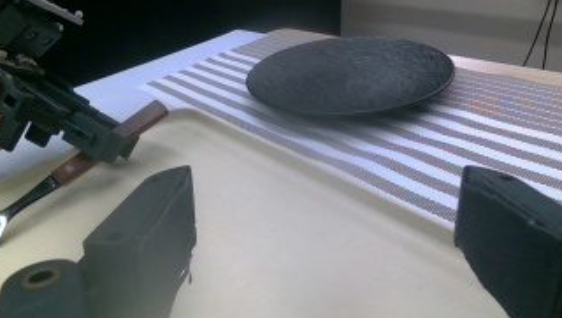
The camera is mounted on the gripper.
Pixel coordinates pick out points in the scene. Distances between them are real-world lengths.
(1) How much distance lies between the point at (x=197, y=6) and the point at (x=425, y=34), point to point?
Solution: Around 94.8 centimeters.
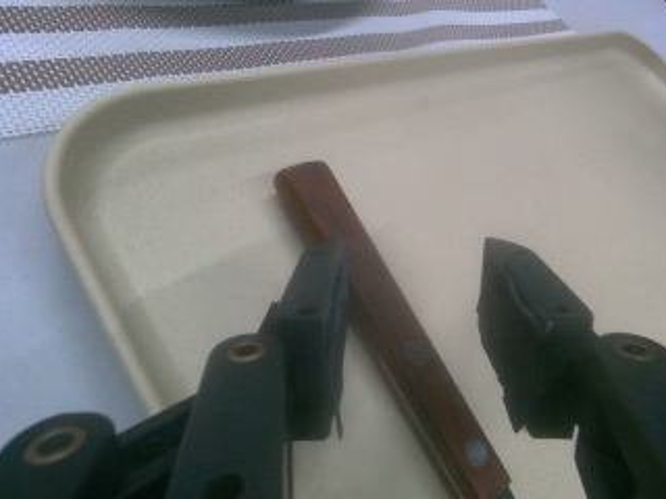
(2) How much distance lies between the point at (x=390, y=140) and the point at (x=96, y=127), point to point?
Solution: Around 9.5 centimeters.
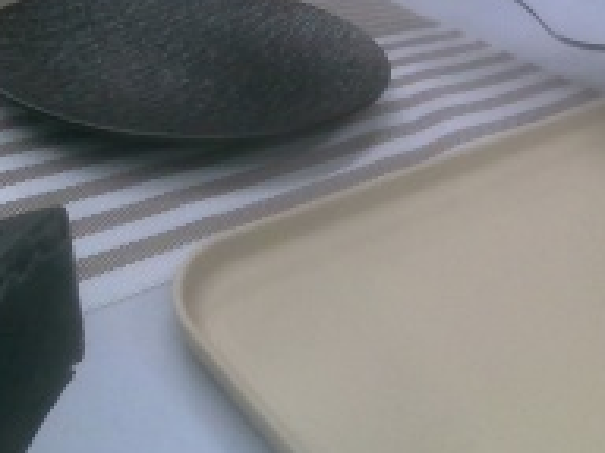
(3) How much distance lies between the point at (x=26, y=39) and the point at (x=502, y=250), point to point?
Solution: Around 25.9 centimeters.
